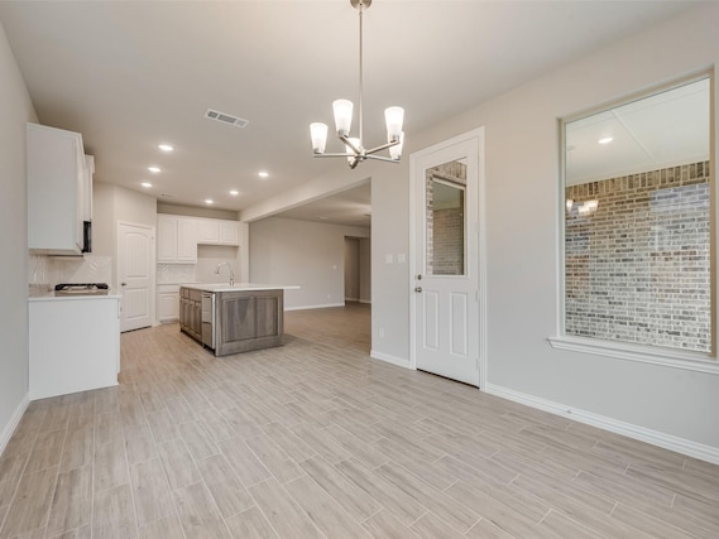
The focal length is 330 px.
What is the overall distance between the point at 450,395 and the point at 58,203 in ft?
12.8

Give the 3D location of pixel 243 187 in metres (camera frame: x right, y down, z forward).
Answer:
(-2.13, -1.51, 6.19)

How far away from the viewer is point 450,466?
1884mm

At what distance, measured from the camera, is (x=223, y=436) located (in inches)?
90.2

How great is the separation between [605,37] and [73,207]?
4.49 meters

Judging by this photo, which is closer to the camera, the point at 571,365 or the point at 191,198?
the point at 571,365

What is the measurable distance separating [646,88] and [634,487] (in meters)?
2.43

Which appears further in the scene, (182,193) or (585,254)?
(182,193)

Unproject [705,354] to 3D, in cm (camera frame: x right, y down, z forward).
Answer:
(210, 51, 195)

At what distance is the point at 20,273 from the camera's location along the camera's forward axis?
105 inches

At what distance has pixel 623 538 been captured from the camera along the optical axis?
4.43 feet

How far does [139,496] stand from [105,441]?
808mm

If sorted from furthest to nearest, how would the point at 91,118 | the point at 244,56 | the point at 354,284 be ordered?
the point at 354,284 > the point at 91,118 > the point at 244,56

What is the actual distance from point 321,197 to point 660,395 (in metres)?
4.78

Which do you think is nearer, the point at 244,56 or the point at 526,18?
the point at 526,18

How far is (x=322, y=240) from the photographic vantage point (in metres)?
10.1

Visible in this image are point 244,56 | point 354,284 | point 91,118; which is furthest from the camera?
point 354,284

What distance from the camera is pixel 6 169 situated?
2.28 meters

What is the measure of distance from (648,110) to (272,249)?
8.08 meters

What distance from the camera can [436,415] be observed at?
2536 mm

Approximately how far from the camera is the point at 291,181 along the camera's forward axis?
5785 mm

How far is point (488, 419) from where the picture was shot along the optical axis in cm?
246

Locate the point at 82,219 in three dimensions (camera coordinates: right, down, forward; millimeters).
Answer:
(-2915, -534, 3604)
